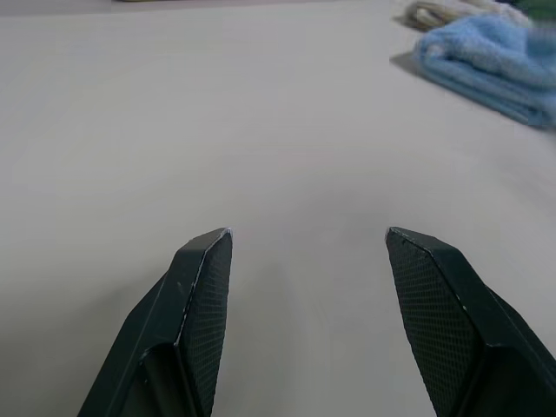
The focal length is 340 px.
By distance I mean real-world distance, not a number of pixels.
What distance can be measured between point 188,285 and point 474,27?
17.69 inches

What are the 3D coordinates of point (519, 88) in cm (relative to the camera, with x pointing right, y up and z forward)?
(23.1, 11.8, 32.5)

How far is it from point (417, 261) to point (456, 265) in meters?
0.011

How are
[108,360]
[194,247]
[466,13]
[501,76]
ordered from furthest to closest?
[466,13]
[501,76]
[194,247]
[108,360]

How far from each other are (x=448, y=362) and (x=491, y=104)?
357 mm

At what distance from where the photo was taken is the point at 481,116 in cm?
32.5

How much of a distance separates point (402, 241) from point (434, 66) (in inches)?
13.57

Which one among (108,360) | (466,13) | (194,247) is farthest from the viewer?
(466,13)

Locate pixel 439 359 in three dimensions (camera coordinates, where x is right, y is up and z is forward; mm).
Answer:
(33, -31, 70)

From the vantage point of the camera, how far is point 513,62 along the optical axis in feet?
1.067

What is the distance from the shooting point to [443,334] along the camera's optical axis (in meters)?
0.069

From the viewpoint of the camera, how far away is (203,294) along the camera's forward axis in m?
0.071

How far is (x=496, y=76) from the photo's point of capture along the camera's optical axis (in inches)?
13.31

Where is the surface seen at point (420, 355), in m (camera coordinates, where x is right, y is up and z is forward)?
(0.033, -0.034, 0.080)

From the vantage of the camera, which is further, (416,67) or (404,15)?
(404,15)

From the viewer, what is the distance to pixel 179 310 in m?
0.063

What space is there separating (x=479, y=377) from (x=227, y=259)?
0.062 metres

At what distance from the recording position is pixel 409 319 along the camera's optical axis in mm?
86

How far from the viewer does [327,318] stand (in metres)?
0.122

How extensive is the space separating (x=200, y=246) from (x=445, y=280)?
0.053 m

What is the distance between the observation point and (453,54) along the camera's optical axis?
355mm

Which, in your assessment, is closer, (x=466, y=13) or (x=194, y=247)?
(x=194, y=247)

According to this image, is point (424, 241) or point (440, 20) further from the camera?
point (440, 20)
